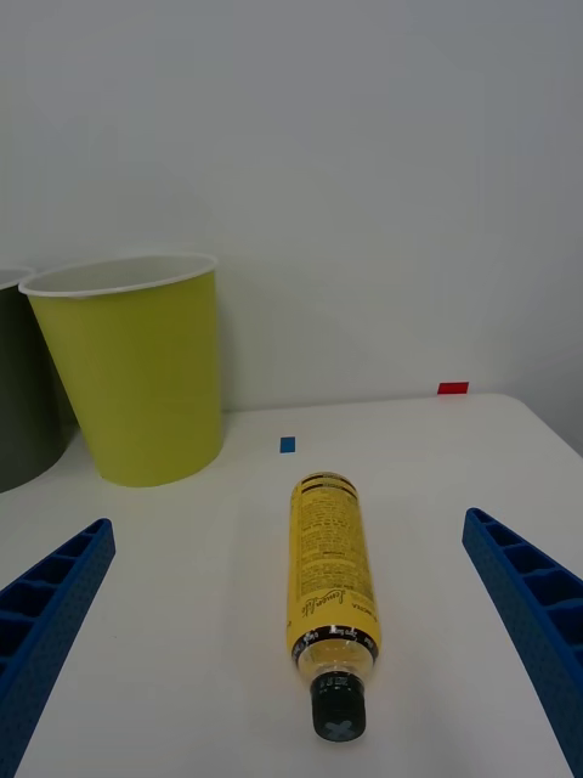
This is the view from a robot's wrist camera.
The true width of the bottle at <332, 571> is 6.0cm.
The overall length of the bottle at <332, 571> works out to 20.4cm.
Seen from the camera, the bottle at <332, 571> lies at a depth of 32.8cm.
